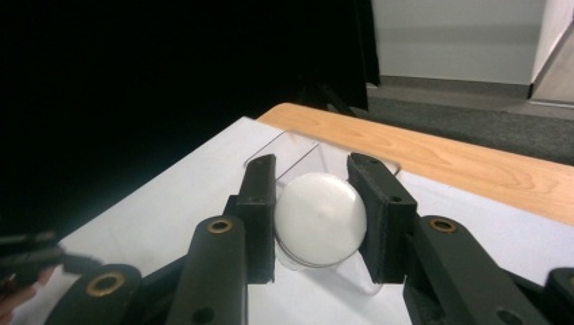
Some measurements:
I need the actual distance from the spot at pixel (446, 169) to the spot at pixel (260, 83), not the on-screen one.
A. 1.598 m
B. 0.886 m
Answer: B
Give me the range from the camera to the spot at pixel (416, 92).
A. 1.763 m
B. 1.244 m
Answer: A
Next, the distance between the spot at pixel (322, 191) and the spot at pixel (416, 92).
A. 0.865 m
B. 2.801 m
C. 1.893 m
D. 1.280 m
Answer: C
Report the point-to-point distance between the spot at pixel (173, 113) and the spot at pixel (437, 54).
A. 4.979 m
B. 2.645 m
C. 1.405 m
Answer: C
